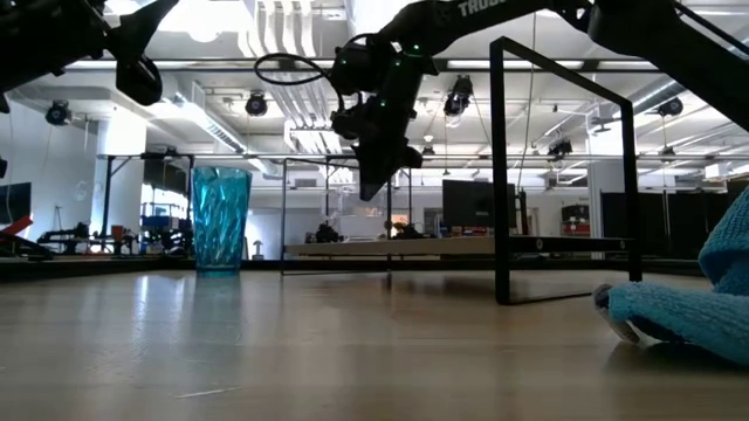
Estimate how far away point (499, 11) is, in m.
0.50
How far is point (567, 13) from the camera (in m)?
0.50
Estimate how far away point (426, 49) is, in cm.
55.0
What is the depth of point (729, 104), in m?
0.41
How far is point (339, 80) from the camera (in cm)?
57.4
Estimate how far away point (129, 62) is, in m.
0.41
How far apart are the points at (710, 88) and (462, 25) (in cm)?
29.1
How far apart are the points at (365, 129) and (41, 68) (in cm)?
33.6
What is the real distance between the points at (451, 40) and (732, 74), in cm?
31.7
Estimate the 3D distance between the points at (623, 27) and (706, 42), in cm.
8.1
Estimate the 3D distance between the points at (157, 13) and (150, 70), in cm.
10.1
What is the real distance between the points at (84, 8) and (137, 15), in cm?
4.6
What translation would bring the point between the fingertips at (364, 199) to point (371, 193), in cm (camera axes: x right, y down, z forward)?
1.0, -0.8, -0.4
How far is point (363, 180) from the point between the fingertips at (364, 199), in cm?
2.8
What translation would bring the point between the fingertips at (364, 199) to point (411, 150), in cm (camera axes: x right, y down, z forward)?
7.2, -7.7, 3.4
